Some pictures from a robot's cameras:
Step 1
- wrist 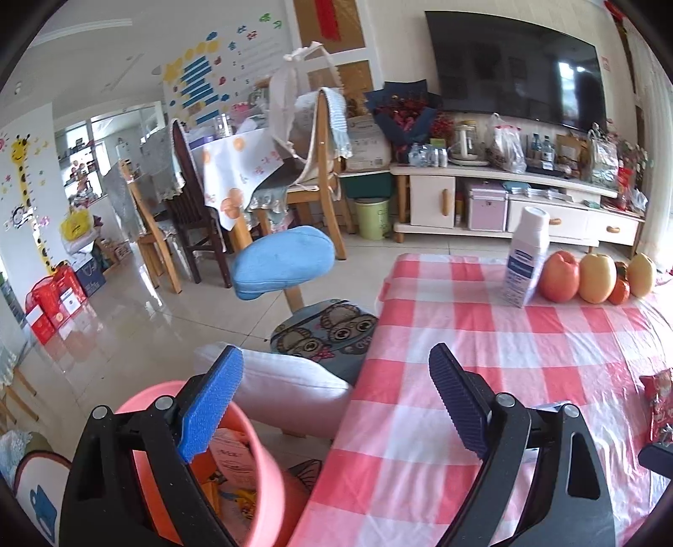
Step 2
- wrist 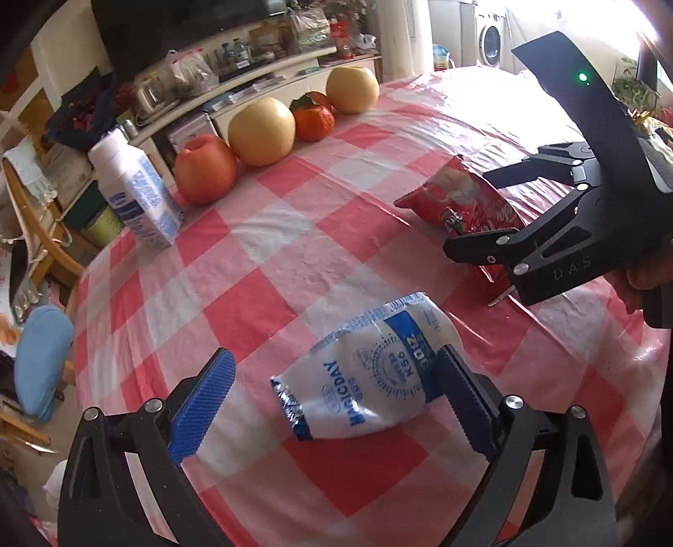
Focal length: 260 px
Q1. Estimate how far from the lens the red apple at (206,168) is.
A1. 219 millimeters.

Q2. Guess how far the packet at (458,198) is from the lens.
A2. I'd estimate 166 millimeters.

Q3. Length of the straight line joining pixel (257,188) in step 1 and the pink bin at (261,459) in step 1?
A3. Close to 1324 millimeters.

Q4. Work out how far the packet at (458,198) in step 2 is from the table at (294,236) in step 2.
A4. approx 129 millimeters

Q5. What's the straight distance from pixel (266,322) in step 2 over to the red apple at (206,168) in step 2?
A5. Somewhere around 172 millimeters.

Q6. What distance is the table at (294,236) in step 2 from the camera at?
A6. About 203 millimeters from the camera.

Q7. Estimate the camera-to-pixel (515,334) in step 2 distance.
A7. It's about 130 millimeters away.

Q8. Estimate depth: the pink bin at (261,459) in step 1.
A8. It's about 147 millimeters away.

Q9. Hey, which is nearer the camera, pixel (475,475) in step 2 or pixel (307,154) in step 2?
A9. That would be pixel (475,475) in step 2.

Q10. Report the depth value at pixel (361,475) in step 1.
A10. About 171 millimeters.

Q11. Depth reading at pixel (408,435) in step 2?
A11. 113 millimeters from the camera.

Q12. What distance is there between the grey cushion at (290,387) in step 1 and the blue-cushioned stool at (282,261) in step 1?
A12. Just about 368 millimeters.

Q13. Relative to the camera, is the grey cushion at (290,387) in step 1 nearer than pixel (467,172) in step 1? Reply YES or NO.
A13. YES

